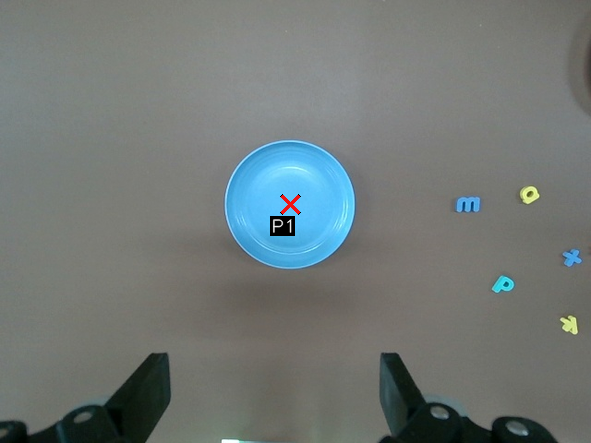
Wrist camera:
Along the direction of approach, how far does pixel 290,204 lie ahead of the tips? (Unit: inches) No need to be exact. 16
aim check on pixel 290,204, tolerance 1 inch nope
